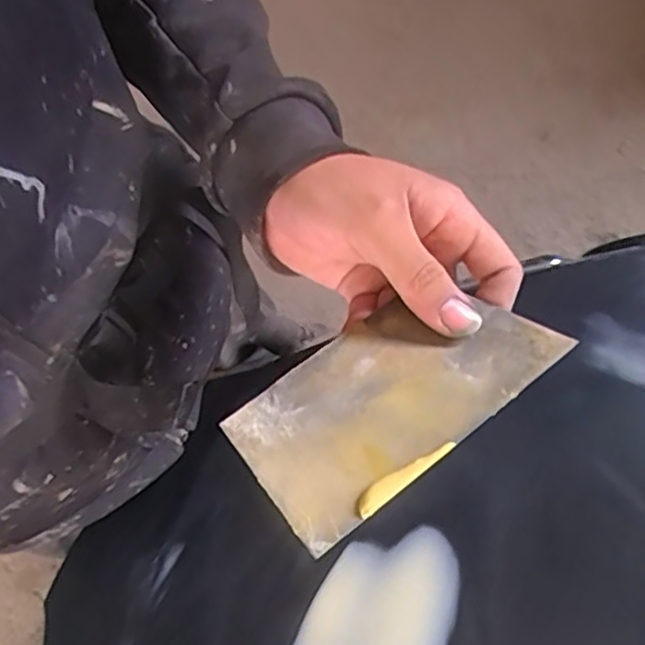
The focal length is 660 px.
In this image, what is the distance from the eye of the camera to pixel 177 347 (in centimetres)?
42.6

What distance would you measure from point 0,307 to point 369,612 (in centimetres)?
38.3

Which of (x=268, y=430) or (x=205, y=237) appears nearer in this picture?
(x=268, y=430)

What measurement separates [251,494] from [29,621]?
116.6 centimetres

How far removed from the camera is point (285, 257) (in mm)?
357

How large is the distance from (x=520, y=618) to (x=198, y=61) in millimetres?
443

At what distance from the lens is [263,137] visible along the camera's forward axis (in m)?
0.32

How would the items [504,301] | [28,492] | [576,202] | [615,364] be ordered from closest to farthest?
[504,301]
[28,492]
[615,364]
[576,202]

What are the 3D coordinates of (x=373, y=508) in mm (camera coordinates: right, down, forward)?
(21, 75, 270)

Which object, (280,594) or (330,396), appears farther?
(280,594)

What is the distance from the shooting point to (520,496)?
1.768ft

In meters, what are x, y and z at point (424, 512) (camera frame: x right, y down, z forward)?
(0.083, 0.155, 0.542)

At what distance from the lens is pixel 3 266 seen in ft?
0.77

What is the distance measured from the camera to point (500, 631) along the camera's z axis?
495 millimetres

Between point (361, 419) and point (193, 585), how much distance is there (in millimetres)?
334

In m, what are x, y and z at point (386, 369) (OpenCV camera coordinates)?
(0.029, 0.021, 0.305)

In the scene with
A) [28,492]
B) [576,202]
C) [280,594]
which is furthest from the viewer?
[576,202]

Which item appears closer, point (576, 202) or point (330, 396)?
point (330, 396)

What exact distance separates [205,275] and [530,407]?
0.30 meters

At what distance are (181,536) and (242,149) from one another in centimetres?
37.1

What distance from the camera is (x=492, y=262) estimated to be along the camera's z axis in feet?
1.04

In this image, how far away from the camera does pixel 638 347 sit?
586mm

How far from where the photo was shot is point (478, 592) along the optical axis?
0.51 m
